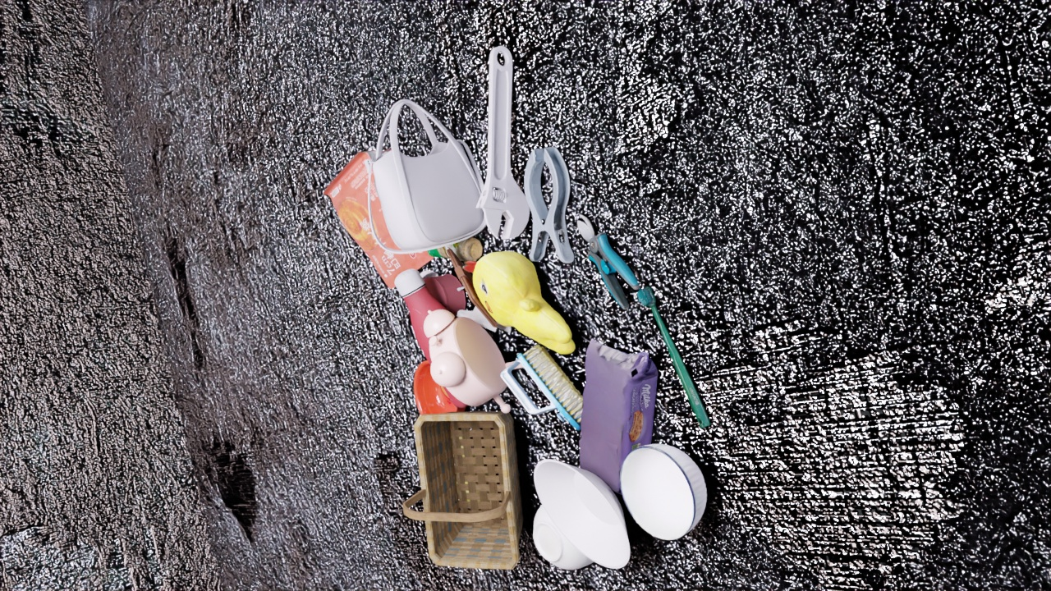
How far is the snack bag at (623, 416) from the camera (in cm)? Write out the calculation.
Edge pixels: (625, 352), (613, 490)
True span across the line of sight: about 18.5 cm
Span in the image = sqrt((625 - 613)^2 + (490 - 352)^2) = 139 px
Focal length: about 750 px
Distance from the camera = focal length * true span / span in the image = 750 * 18.5 / 139 = 99.8 cm
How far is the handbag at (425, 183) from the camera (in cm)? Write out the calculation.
Edge pixels: (410, 100), (410, 252)
True span across the line of sight: about 22.6 cm
Span in the image = 252 - 100 = 152 px
Distance from the camera = focal length * true span / span in the image = 750 * 22.6 / 152 = 111.5 cm
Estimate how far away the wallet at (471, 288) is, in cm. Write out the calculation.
Edge pixels: (446, 248), (494, 328)
True span across the line of sight: about 14.5 cm
Span in the image = sqrt((494 - 446)^2 + (328 - 248)^2) = 93 px
Distance from the camera = focal length * true span / span in the image = 750 * 14.5 / 93 = 116.9 cm
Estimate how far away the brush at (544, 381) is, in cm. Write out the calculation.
Edge pixels: (518, 353), (578, 430)
True span across the line of sight: about 14.1 cm
Span in the image = sqrt((578 - 518)^2 + (430 - 353)^2) = 98 px
Distance from the camera = focal length * true span / span in the image = 750 * 14.1 / 98 = 107.9 cm
